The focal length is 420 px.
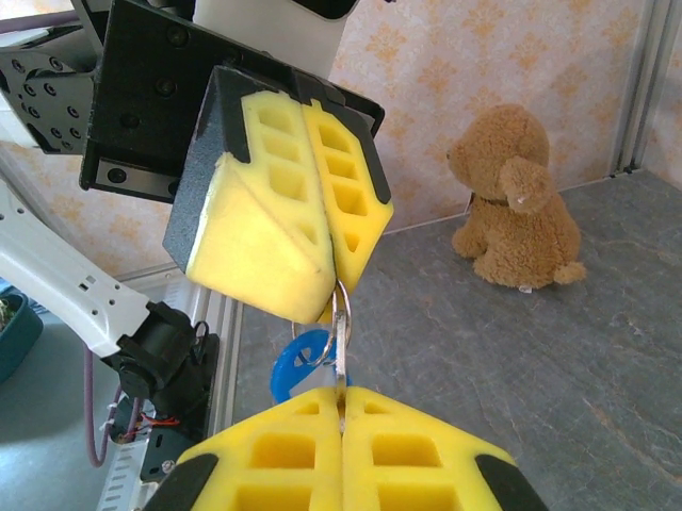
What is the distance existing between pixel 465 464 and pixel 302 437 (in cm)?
2.7

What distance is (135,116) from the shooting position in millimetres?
129

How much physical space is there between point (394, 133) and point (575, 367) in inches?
17.02

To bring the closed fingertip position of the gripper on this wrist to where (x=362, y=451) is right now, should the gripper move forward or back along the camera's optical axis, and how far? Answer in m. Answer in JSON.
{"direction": "back", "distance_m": 0.027}

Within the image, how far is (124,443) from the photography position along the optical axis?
50.7 centimetres

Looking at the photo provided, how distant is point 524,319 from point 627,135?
17.29 inches

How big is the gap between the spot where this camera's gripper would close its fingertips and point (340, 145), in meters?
0.076

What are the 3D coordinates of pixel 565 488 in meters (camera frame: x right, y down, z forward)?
(0.198, 0.213, 0.372)

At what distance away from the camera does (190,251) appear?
0.327ft

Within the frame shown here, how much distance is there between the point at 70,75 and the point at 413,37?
0.513 m

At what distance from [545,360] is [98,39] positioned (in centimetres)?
49.5

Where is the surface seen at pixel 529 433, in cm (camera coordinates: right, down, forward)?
(18.4, 18.2, 41.4)

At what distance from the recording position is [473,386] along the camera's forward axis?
466mm

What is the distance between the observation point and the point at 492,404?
1.464ft

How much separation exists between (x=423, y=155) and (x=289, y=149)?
0.642 metres

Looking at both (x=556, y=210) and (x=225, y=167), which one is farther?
(x=556, y=210)

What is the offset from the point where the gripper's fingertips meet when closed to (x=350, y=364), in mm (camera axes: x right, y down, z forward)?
(6, 107, 432)

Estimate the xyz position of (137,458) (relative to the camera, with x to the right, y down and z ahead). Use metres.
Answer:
(-0.245, 0.244, 0.488)

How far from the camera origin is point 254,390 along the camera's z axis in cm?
52.7

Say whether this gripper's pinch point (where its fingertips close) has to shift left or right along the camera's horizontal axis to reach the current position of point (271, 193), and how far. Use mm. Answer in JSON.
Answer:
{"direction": "left", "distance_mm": 17}

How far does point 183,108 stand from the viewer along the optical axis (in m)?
0.132

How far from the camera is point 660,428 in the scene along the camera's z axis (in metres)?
0.392

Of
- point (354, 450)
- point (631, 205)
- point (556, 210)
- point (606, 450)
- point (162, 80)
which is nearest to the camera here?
point (354, 450)

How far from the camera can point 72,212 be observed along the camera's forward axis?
70.2cm

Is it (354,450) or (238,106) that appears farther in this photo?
(238,106)

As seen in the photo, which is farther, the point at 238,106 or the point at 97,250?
the point at 97,250

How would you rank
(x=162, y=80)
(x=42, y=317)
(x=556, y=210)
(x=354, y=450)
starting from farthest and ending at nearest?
(x=42, y=317), (x=556, y=210), (x=162, y=80), (x=354, y=450)
